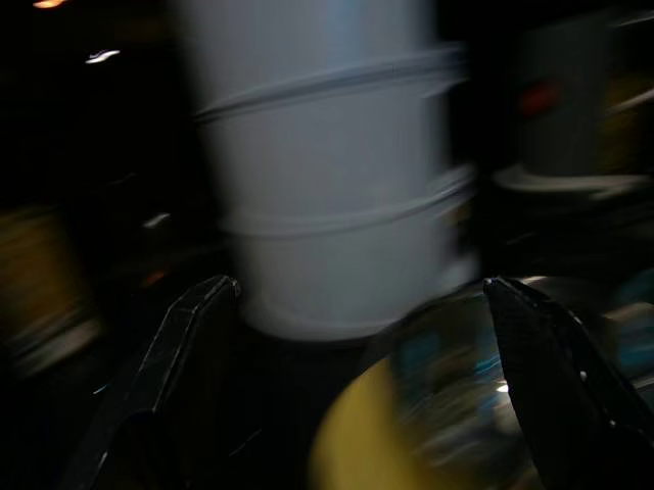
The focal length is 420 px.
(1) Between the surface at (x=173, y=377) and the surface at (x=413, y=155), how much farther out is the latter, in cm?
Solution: approx. 29.7 cm
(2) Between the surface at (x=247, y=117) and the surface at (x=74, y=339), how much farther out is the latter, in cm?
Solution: approx. 8.6 cm
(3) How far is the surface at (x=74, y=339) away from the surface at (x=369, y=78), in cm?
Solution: approx. 39.2 cm
